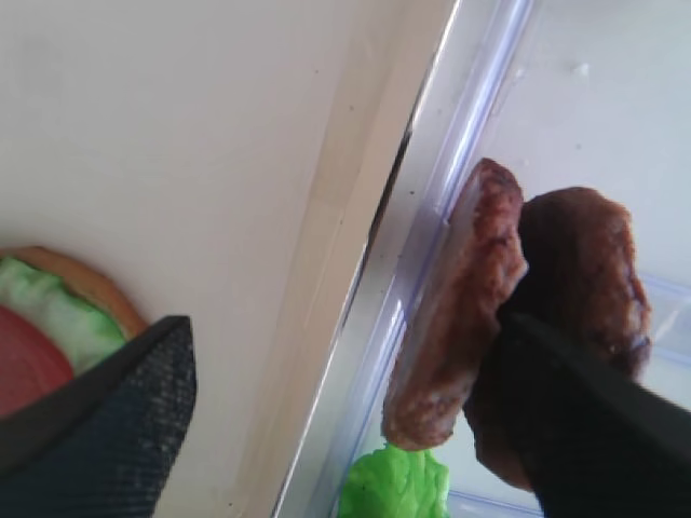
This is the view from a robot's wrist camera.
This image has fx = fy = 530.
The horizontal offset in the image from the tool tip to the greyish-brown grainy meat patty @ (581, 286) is two inches right.
